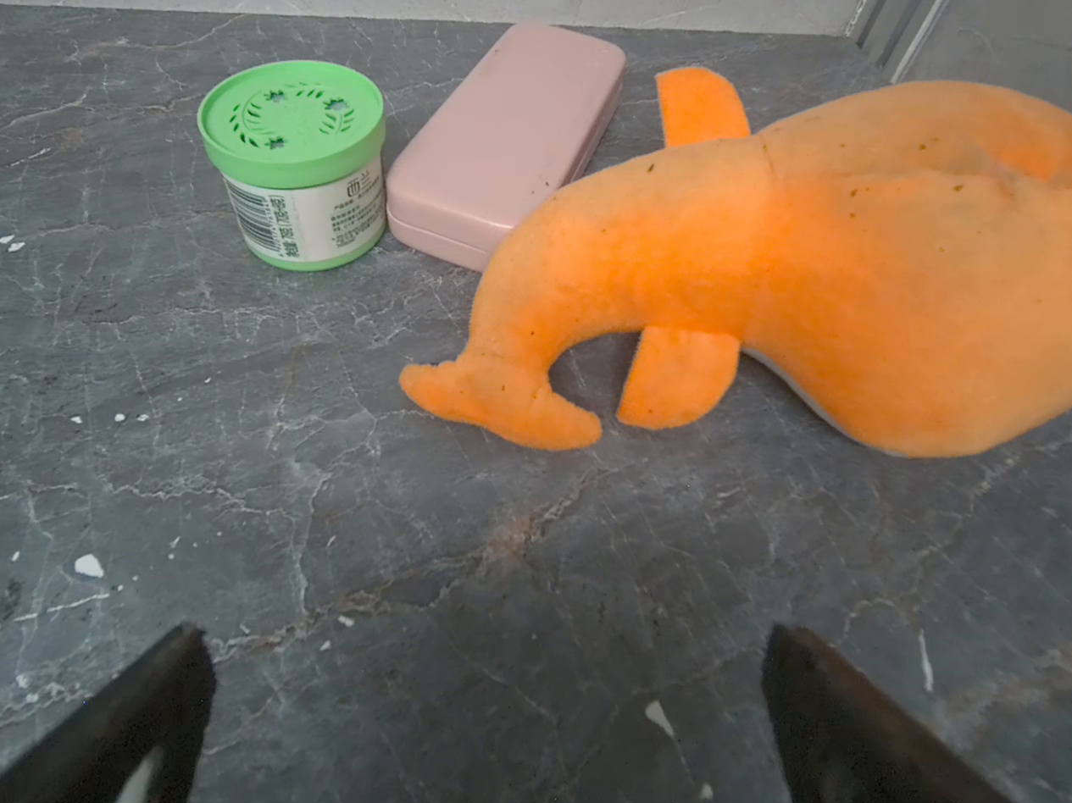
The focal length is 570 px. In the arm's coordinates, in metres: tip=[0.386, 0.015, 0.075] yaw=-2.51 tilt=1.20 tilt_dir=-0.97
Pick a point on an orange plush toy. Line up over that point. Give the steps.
Orange plush toy: at (859, 274)
Going straight down, the gripper lands at: (486, 729)
Error right in the picture ≈ 0.101 m
Error up in the picture ≈ 0.093 m
Picture right, in the arm's axes = (cos(yaw), sin(yaw)) = (cos(-2.51), sin(-2.51)) = (-0.807, -0.590)
Picture up, in the arm's axes = (-sin(yaw), cos(yaw)) = (0.590, -0.807)
Move = error right * picture right + error up * picture up = 0.101 * (-0.807, -0.590) + 0.093 * (0.590, -0.807) = (-0.027, -0.135) m
Target = tip + move = (0.386, 0.015) + (-0.027, -0.135) = (0.359, -0.120) m
Length of the move = sqrt((-0.027)^2 + (-0.135)^2) = 0.138 m
Lined up before the move (within 0.02 m)? 0.138 >= 0.02, so no
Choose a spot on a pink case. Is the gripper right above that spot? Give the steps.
Pink case: at (506, 134)
Going straight down, the gripper lands at: (486, 729)
Error right in the picture ≈ 0.003 m
Error up in the picture ≈ 0.200 m
Picture right, in the arm's axes = (cos(yaw), sin(yaw)) = (cos(-2.51), sin(-2.51)) = (-0.807, -0.590)
Picture up, in the arm's axes = (-sin(yaw), cos(yaw)) = (0.590, -0.807)
Move = error right * picture right + error up * picture up = 0.003 * (-0.807, -0.590) + 0.200 * (0.590, -0.807) = (0.116, -0.163) m
Target = tip + move = (0.386, 0.015) + (0.116, -0.163) = (0.502, -0.148) m
Length of the move = sqrt(0.116^2 + (-0.163)^2) = 0.200 m
Lined up (within 0.02 m)? 0.200 >= 0.02, so no
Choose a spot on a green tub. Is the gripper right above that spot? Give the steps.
Green tub: at (293, 171)
Going straight down, the gripper lands at: (486, 729)
Error right in the picture ≈ -0.072 m
Error up in the picture ≈ 0.142 m
Picture right, in the arm's axes = (cos(yaw), sin(yaw)) = (cos(-2.51), sin(-2.51)) = (-0.807, -0.590)
Picture up, in the arm's axes = (-sin(yaw), cos(yaw)) = (0.590, -0.807)
Move = error right * picture right + error up * picture up = -0.072 * (-0.807, -0.590) + 0.142 * (0.590, -0.807) = (0.142, -0.072) m
Target = tip + move = (0.386, 0.015) + (0.142, -0.072) = (0.528, -0.057) m
Length of the move = sqrt(0.142^2 + (-0.072)^2) = 0.159 m
Lined up (within 0.02 m)? 0.159 >= 0.02, so no
